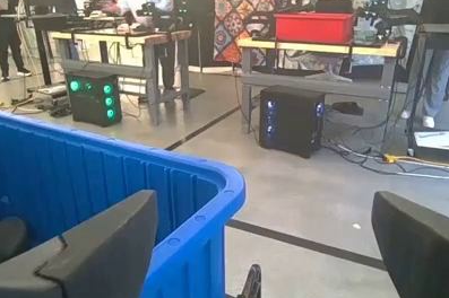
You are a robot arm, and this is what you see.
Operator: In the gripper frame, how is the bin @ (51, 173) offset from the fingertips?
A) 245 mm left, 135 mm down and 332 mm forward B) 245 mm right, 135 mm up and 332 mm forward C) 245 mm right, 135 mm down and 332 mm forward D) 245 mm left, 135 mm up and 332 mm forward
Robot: A)
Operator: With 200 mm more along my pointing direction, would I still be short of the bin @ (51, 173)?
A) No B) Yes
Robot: B)
